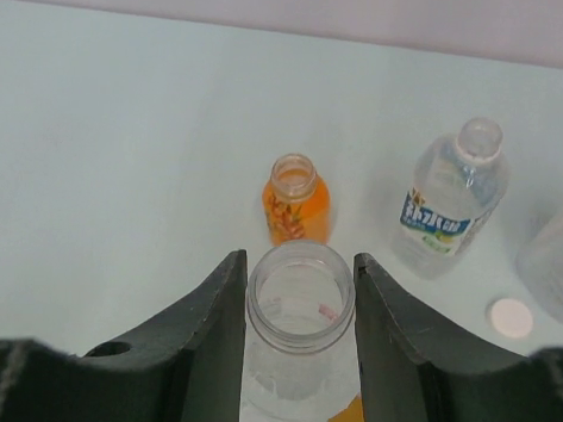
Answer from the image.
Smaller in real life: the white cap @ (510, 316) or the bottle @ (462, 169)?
the white cap
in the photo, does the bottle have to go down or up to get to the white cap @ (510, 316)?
down
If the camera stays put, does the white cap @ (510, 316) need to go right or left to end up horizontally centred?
left
